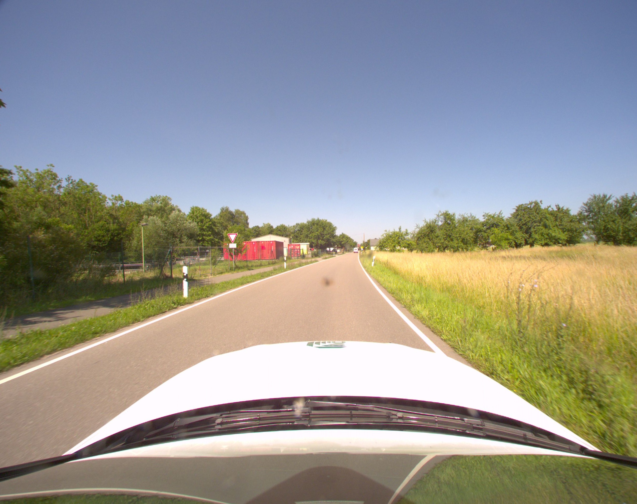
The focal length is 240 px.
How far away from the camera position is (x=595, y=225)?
3762 centimetres

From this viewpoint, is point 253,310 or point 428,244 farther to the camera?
point 428,244

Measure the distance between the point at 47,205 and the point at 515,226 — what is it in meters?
73.7

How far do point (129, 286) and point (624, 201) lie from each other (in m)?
59.1

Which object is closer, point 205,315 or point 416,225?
point 205,315

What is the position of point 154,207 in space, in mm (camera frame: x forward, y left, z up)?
(56326, 39753, 10099)

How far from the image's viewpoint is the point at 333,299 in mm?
7300

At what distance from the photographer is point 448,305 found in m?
5.40

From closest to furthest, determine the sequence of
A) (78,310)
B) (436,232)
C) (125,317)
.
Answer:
(125,317), (78,310), (436,232)

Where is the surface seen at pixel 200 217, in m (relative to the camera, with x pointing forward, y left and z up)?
(67.46, 34.75, 9.20)

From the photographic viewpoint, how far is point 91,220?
47.7 metres

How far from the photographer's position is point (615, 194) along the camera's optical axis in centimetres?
3600

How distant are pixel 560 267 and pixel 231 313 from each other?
1237 cm

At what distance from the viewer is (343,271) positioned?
17640 millimetres

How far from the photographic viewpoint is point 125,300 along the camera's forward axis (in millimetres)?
7699

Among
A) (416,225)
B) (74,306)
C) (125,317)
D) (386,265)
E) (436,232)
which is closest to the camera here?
(125,317)

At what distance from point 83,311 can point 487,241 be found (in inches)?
2068

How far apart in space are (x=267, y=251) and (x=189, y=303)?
26.2 meters

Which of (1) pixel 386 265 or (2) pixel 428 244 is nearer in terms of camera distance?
(1) pixel 386 265

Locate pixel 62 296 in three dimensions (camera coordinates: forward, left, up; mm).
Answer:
(7616, 8326, -1456)

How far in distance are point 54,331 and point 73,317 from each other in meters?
1.68

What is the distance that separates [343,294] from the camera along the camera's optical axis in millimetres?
8126

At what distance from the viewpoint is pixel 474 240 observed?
150 ft
